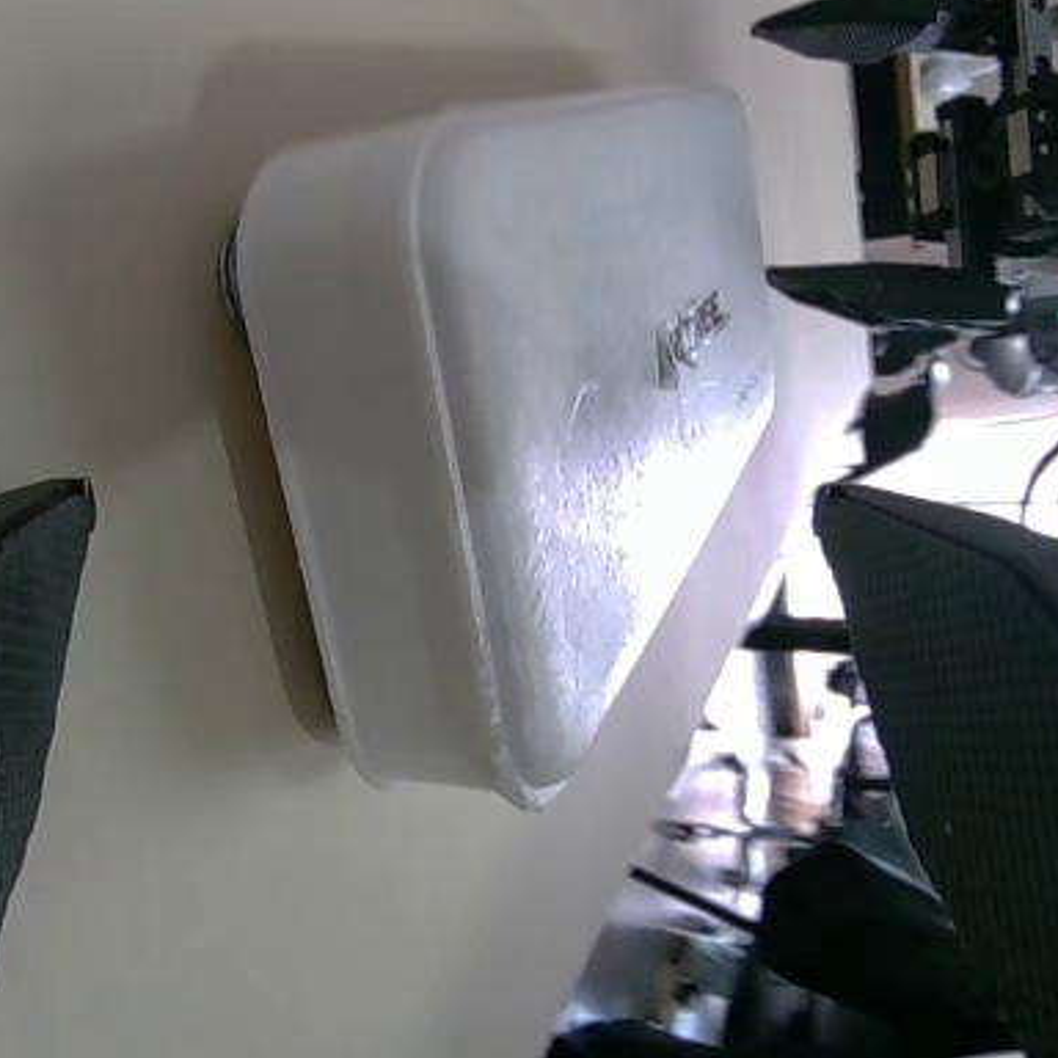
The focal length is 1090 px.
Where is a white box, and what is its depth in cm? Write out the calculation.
Position in the image: (546, 411)
Edge pixels: (471, 109), (577, 767)
Apparent size = √((577 − 471)² + (767 − 109)²) = 666 px
Real size ≈ 7.8 cm
Depth = focal length × real size / apparent size = 1090 × 7.8 / 666 = 12.8 cm
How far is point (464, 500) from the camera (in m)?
0.12
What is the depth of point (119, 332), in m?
0.11
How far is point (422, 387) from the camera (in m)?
0.11
